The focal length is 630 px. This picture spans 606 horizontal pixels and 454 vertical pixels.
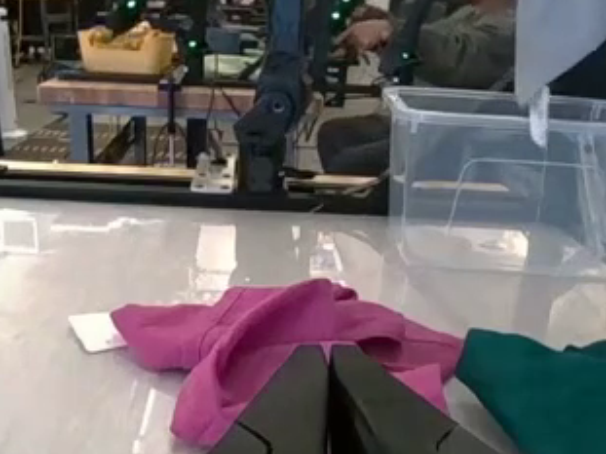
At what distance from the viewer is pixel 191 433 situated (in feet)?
1.101

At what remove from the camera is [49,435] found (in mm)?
346

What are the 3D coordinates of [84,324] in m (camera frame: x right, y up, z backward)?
(-0.165, -0.073, -0.465)

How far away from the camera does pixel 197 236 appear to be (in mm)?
656

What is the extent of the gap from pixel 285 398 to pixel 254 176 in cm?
68.8

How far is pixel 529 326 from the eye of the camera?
51.9 centimetres

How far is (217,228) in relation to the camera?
0.686m

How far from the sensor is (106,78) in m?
1.757

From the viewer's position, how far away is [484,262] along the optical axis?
621 mm

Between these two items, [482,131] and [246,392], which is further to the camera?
[482,131]

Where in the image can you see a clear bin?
[525, 156]

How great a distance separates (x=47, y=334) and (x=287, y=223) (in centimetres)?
32.5

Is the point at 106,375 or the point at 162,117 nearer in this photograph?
the point at 106,375

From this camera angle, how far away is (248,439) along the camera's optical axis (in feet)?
0.225

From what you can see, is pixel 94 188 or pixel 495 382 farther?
pixel 94 188

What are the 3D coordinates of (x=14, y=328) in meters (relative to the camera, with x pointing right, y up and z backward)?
(-0.215, -0.075, -0.455)

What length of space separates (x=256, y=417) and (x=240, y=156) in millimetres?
697

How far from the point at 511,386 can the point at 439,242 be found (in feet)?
0.833
